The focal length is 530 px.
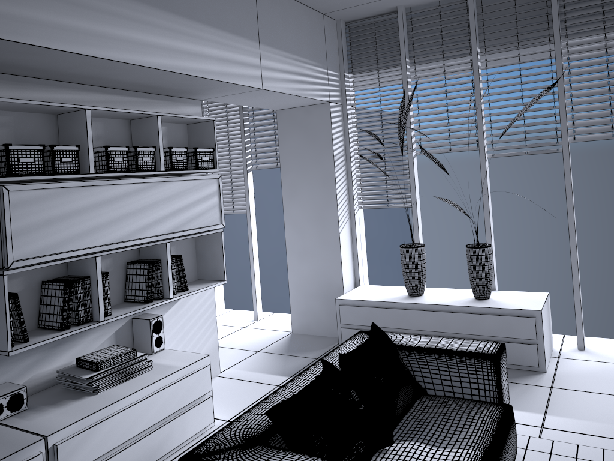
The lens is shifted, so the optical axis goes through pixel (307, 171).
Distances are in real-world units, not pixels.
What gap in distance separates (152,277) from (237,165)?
2747 mm

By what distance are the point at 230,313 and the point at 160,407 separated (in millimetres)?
3312

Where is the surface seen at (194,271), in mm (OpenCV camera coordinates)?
(-869, 772, 4084)

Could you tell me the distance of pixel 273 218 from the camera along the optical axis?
41.2ft

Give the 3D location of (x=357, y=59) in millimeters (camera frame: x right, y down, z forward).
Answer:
(496, -1113, 5231)

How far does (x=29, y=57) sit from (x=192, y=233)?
1560 mm

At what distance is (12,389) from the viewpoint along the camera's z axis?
2.68 m

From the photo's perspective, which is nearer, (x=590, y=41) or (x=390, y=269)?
(x=590, y=41)

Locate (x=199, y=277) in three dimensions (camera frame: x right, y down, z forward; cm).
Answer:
(-83, 82, 410)

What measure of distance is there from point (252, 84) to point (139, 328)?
1.86 meters

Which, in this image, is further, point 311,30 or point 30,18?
point 311,30

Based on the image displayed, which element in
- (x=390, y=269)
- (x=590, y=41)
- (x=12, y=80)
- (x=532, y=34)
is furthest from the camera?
(x=390, y=269)

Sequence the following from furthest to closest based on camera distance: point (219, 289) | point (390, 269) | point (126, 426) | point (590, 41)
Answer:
point (390, 269) > point (219, 289) > point (590, 41) > point (126, 426)

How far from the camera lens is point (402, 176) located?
5.07 m

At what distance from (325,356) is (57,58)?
2.10 m

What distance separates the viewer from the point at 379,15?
5.14 metres

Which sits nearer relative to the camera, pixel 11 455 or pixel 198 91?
pixel 11 455

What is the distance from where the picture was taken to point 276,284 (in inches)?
492

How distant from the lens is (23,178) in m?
2.66

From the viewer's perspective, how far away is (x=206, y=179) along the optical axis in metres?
3.83

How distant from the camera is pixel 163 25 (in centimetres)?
314

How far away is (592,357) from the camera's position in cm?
405

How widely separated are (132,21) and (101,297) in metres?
1.57
